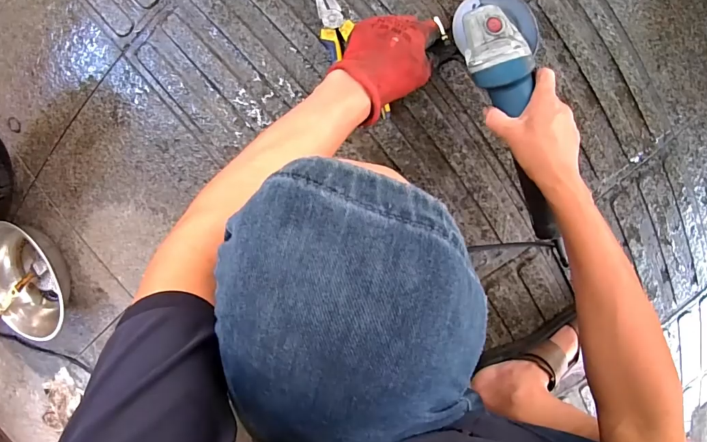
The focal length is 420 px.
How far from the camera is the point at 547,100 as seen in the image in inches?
15.17

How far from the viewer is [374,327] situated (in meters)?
0.142

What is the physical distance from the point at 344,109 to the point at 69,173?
52.1 cm

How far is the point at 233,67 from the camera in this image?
0.530 meters

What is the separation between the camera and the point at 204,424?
7.70 inches

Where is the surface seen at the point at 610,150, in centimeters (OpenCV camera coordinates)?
(37.5, -10.8, 52.2)

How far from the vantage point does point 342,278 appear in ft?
0.476

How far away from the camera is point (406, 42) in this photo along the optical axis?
15.62 inches

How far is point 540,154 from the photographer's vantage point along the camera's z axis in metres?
0.374

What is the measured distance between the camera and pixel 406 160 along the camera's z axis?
1.826 feet

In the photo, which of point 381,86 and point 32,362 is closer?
point 381,86

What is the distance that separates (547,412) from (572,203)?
302 mm

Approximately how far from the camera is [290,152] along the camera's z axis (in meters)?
0.336

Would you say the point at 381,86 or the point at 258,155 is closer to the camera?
the point at 258,155

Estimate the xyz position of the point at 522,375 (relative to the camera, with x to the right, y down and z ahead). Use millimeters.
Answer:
(253, 216, 547)

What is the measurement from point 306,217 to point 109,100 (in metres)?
0.559

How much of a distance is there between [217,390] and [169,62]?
48.7 cm

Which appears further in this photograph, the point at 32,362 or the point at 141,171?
the point at 32,362

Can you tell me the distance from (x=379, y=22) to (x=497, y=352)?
0.519 metres

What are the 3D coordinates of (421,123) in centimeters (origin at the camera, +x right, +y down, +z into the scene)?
(9.1, -12.8, 53.9)

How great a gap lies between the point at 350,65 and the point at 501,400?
19.37 inches

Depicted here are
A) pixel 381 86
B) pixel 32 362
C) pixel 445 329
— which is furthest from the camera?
pixel 32 362

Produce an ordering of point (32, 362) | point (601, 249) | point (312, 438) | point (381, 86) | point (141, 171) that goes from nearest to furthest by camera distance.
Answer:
point (312, 438) → point (601, 249) → point (381, 86) → point (141, 171) → point (32, 362)
